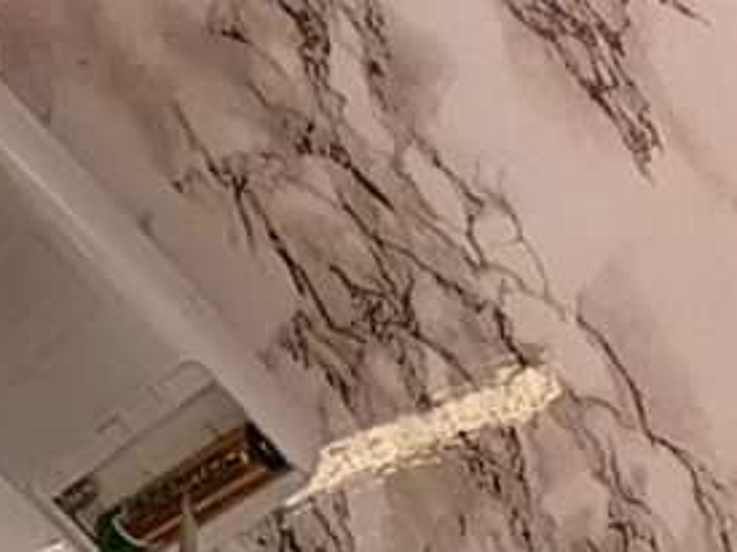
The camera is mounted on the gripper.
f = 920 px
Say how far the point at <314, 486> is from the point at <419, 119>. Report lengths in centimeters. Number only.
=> 9.5
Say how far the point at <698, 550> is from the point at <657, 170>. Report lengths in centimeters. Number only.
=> 9.9
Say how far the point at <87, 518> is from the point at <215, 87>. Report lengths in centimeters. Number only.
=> 11.2
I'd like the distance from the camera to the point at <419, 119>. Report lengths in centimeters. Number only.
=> 23.4
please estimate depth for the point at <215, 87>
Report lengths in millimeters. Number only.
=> 226
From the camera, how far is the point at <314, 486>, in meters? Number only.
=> 0.207
